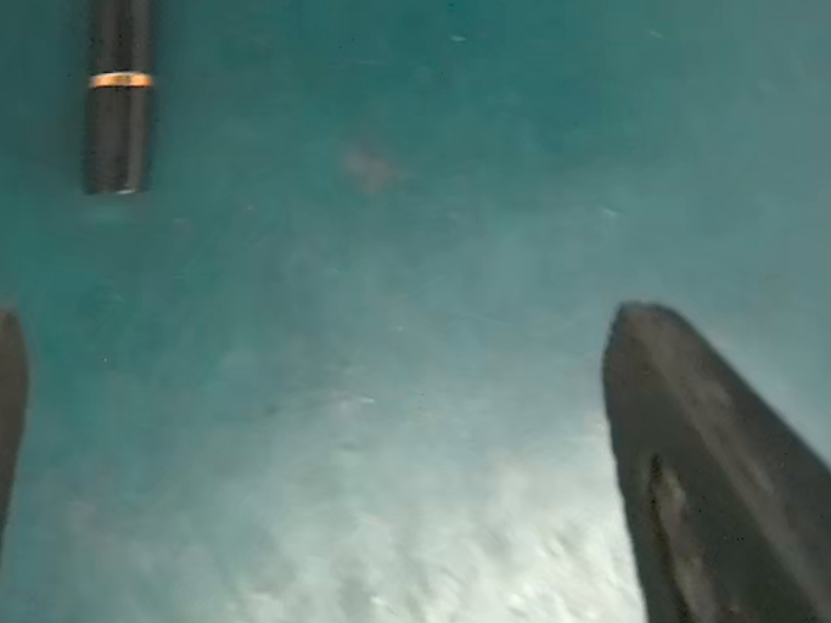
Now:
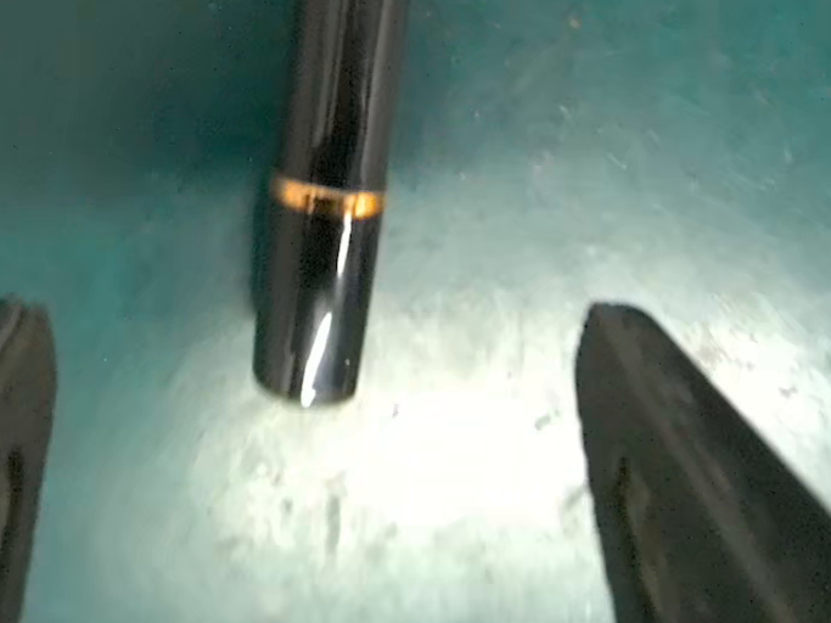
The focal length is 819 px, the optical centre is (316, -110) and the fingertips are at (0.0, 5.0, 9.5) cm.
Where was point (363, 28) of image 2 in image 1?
out of view
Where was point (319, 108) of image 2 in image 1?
[113, 34]
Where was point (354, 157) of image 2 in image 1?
[134, 54]
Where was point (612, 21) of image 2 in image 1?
out of view
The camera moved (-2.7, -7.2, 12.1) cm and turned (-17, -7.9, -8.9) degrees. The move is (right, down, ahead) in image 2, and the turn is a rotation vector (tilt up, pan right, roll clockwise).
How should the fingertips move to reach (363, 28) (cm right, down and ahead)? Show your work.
Match in image 1: out of view, so can't triangulate
Depth by eye ≈ 13.1 cm
Right of the camera = (x - centre x) * depth / focal length = (363 - 316) * 13.1 / 819 = 0.8 cm
Down from the camera = (y - centre y) * depth / focal length = (28 - (-110)) * 13.1 / 819 = 2.2 cm
From the fingertips = (right, down, depth) - fingertips = (0.8, 2.2, 13.1) - (0.0, 5.0, 9.5) = (0.8, -2.8, 3.6) cm
Between the fingers? no
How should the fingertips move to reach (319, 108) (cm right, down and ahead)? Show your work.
Match in image 1: (113, 34)
Lens distortion: small
Without the rotation = (113, 34) rotated by (17, 7.9, 8.9) degrees = (230, -235)
Disparity in y = -235 - 108 = -343 px
Pixels from centre = -235 - (-110) = -125 px
Depth = (focal length * move down - pixels from centre * move ahead) / disparity = (819 * (-7.2) - (-125) * 12.1) / (-343) = (-5896.8 - (-1512.5)) / (-343) = -4384.3 / (-343) = 12.8 cm
Right of the camera ≈ 0.1 cm
Down from the camera ≈ 3.2 cm
From the fingertips = (right, down, depth) - fingertips = (0.1, 3.2, 12.8) - (0.0, 5.0, 9.5) = (0.1, -1.8, 3.3) cm
Between the fingers? no
